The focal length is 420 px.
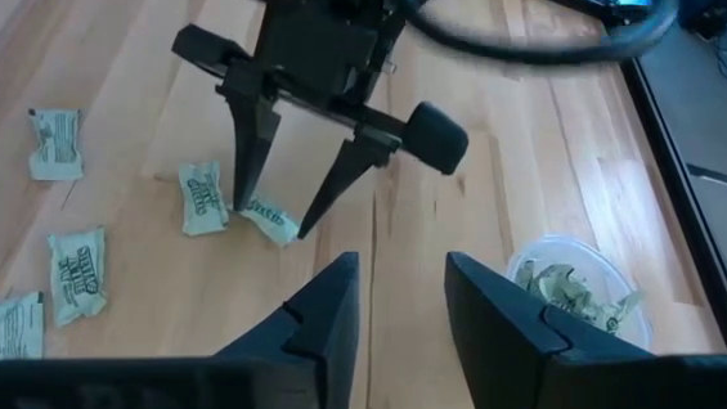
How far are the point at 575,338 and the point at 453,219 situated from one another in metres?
0.30

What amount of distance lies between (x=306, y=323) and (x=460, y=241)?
0.984 ft

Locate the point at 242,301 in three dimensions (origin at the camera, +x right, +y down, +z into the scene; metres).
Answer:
(-0.079, 0.064, 0.277)

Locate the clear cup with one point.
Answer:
(568, 290)

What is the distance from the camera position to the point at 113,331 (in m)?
0.25

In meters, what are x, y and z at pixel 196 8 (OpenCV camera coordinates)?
(-0.154, -0.181, 0.387)

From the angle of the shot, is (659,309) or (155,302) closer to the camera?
(155,302)

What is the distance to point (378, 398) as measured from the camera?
0.27 meters

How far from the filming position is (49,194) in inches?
10.67

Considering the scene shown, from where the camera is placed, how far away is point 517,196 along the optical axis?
1.313 ft

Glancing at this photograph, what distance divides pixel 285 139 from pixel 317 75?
151mm

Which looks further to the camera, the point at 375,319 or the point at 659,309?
the point at 659,309

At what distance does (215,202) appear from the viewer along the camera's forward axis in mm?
293

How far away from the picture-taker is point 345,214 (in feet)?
1.09

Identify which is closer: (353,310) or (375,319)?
(353,310)

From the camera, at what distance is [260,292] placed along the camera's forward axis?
0.28 meters

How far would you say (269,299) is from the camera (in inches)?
11.13
